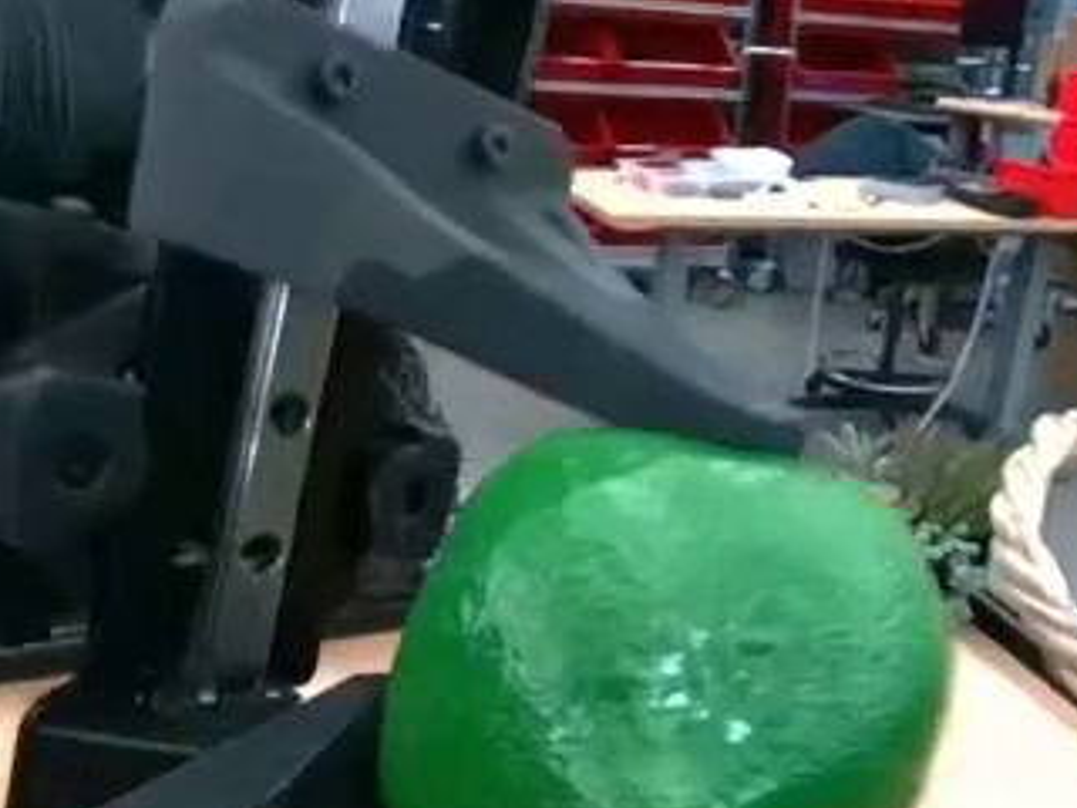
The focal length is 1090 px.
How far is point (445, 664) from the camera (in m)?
0.085
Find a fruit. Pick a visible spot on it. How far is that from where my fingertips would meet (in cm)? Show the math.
Where the fingertips would meet: pixel (751, 713), depth ≈ 10.9 cm
Fruit: pixel (668, 688), depth ≈ 8.0 cm
Ahead = object depth - fingertip depth = 8.0 - 10.9 = -2.9 cm
Right of the fingertips ≈ -0.9 cm
Down from the fingertips ≈ -0.7 cm
Total distance = √(ahead² + right² + down²) = √((-2.9)² + (-0.9)² + (-0.7)²) = 3.1 cm
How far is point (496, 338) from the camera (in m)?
0.107
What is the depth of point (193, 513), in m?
0.144
